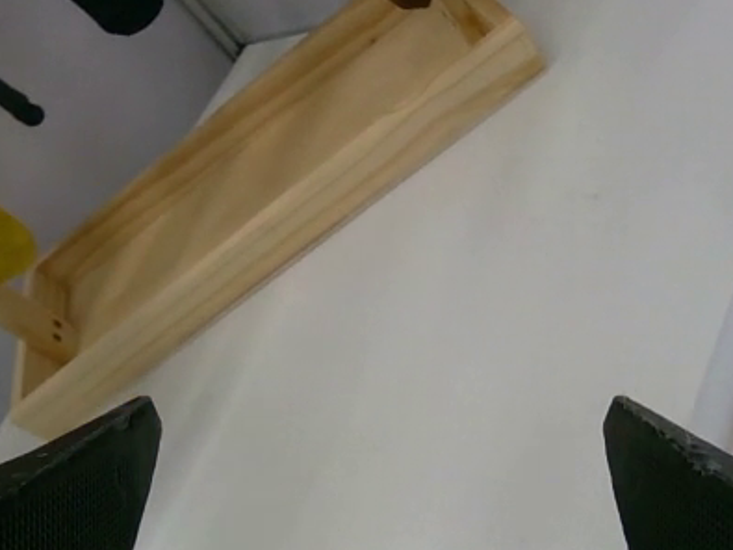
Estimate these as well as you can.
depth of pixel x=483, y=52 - 57 centimeters
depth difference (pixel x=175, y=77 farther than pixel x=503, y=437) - 56 centimeters
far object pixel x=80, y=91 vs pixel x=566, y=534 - Pixel x=80, y=91
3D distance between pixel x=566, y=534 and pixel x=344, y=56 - 56 centimeters
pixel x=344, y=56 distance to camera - 78 centimeters
